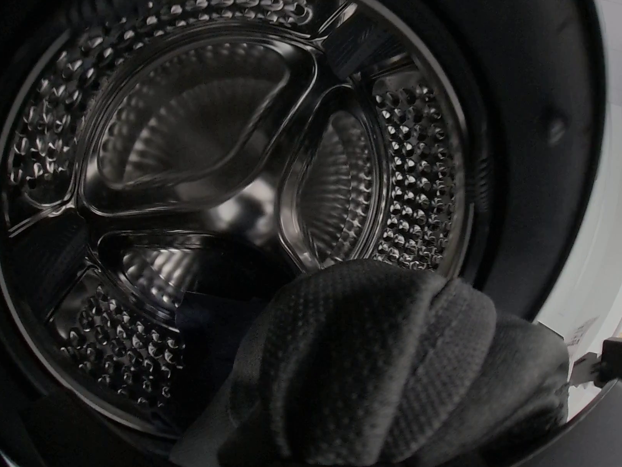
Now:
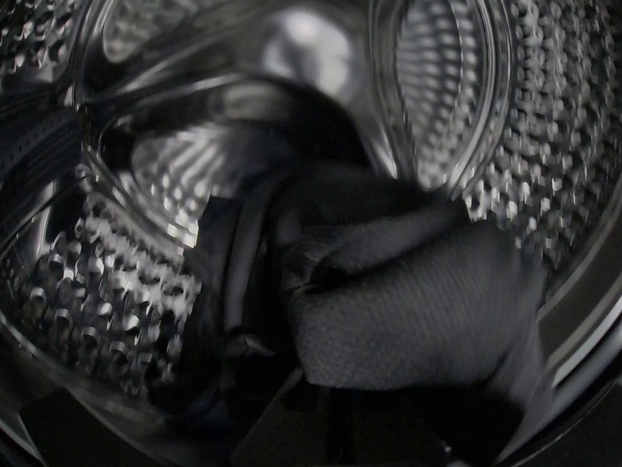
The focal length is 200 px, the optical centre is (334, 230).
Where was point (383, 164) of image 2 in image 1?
[293, 266]
